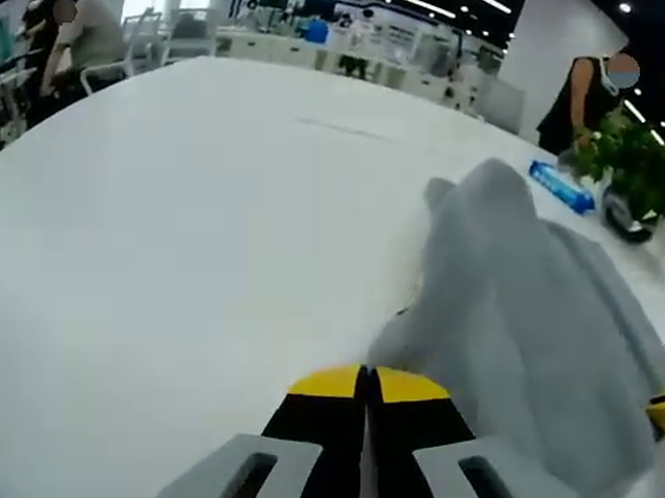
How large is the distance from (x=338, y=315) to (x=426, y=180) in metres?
0.249

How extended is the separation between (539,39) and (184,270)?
415.0cm

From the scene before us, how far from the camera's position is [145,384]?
0.371 ft

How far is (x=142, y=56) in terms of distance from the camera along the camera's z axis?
1683 mm

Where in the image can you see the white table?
[157, 241]

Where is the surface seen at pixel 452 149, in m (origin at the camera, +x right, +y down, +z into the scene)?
(0.226, -0.191, 0.508)

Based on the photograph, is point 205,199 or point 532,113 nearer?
point 205,199

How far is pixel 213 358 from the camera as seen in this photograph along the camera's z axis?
0.442ft

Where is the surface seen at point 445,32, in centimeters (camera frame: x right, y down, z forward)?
(203.0, -413.3, 420.6)

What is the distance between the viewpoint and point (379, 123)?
51.8 centimetres

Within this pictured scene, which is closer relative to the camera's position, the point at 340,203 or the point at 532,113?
the point at 340,203

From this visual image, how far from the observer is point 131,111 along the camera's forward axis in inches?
14.67

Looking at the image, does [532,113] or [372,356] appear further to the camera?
[532,113]

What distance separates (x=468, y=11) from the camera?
12.151 ft

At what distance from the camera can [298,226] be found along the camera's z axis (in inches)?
9.08

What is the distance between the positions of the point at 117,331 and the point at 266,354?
88mm

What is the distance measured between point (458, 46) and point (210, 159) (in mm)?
5948

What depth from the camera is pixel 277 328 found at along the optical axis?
0.158m
